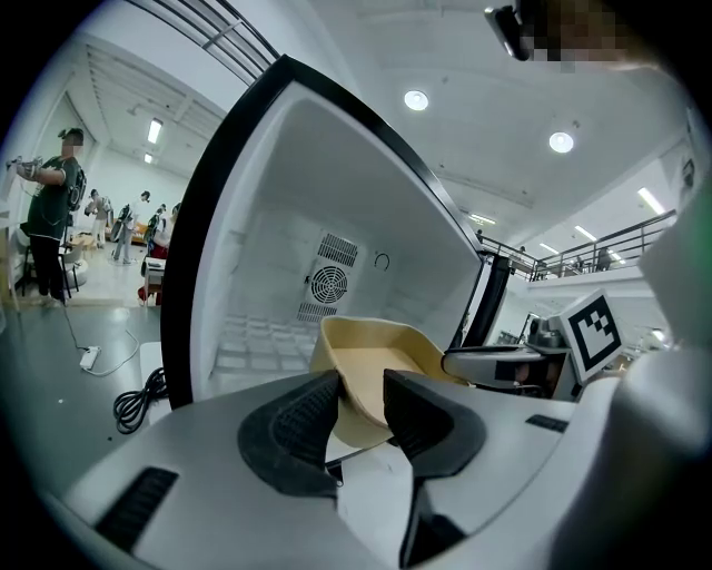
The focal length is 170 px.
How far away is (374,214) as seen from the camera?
25.2 cm

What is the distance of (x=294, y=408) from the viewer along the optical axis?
0.07m

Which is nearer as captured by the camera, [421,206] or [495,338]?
[421,206]

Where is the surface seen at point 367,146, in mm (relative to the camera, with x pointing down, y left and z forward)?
(-116, -7, 113)

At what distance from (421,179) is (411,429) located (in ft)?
0.67

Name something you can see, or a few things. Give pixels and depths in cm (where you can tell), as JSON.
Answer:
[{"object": "black power cord", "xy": [139, 395]}, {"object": "container", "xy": [378, 357], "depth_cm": 18.1}]

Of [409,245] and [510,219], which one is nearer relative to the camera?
[409,245]

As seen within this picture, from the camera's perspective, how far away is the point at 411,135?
10.670 ft

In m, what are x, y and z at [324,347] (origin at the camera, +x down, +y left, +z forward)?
(0.047, 0.027, 0.124)

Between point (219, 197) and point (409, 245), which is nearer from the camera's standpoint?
point (219, 197)

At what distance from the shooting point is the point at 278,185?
0.23 m

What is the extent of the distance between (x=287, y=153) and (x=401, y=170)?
0.11m

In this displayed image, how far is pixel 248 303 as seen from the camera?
10.69 inches

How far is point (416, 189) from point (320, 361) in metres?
0.18

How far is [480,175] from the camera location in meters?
3.51

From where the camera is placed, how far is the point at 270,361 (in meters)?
0.17

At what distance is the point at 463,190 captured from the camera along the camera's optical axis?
4320 millimetres

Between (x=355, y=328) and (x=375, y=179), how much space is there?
0.517 ft
